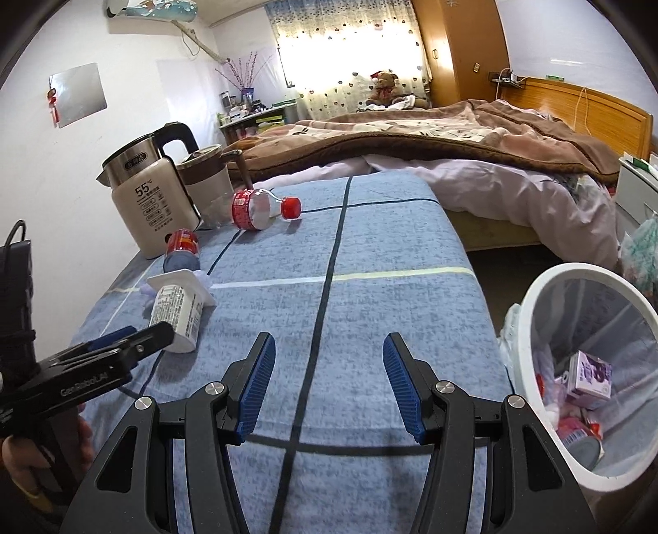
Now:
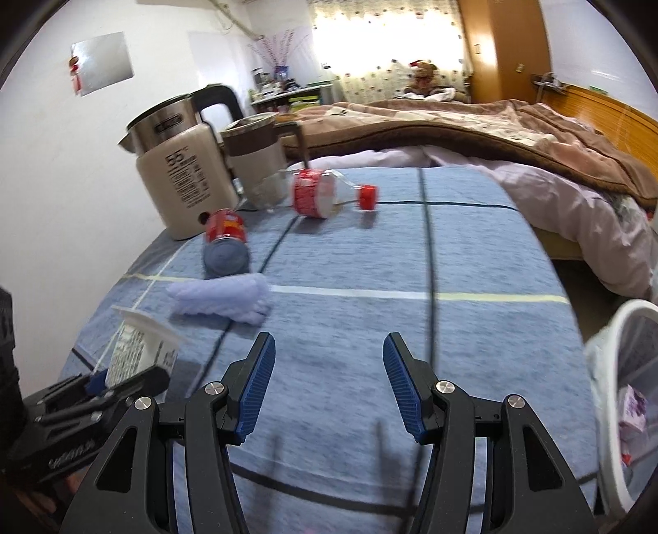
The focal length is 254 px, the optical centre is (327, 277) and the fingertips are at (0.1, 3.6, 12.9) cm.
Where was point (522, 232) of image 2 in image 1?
[433, 218]
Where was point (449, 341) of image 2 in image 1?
[335, 310]
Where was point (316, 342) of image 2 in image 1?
[237, 319]
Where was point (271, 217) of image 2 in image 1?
[220, 233]
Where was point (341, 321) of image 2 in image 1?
[257, 303]
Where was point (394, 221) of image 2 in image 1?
[313, 225]
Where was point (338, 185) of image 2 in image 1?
[270, 201]
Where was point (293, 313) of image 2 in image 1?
[225, 301]
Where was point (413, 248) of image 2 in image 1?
[323, 244]
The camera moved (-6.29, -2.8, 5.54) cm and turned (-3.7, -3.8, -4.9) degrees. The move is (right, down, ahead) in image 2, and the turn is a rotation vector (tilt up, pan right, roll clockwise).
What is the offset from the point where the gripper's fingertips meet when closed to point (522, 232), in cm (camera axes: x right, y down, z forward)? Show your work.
Match in image 1: (433, 218)
Lens distortion: too large to triangulate
Estimated depth ≈ 21.7 cm
Right of the camera ≈ 21.7 cm
Down from the camera ≈ -5.0 cm
Offset = (right, down, depth) − fingertips = (21.7, -5.0, 21.7) − (0.1, 3.6, 12.9) = (21.6, -8.6, 8.8) cm
Between the fingers? no
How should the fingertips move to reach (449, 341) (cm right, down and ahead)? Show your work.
Match in image 1: (335, 310)
Lens distortion: too large to triangulate
Estimated depth ≈ 15.4 cm
Right of the camera ≈ 8.3 cm
Down from the camera ≈ 4.4 cm
Offset = (right, down, depth) − fingertips = (8.3, 4.4, 15.4) − (0.1, 3.6, 12.9) = (8.2, 0.8, 2.5) cm
Between the fingers? no
